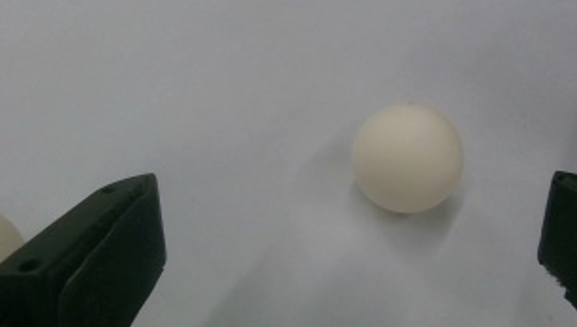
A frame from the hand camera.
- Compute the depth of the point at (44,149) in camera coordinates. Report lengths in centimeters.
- 17.0 cm
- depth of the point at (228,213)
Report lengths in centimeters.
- 15.3 cm
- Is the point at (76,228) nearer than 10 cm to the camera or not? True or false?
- true
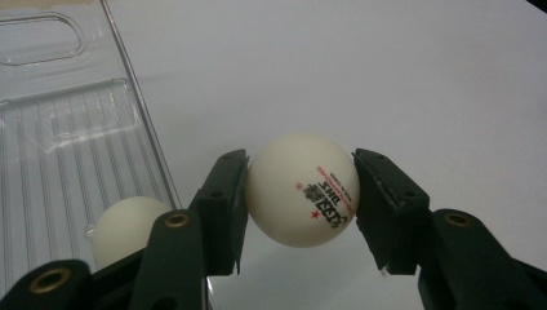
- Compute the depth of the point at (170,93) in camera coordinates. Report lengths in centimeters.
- 23.2 cm
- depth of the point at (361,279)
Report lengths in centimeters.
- 17.5 cm
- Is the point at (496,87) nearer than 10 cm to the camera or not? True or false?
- false
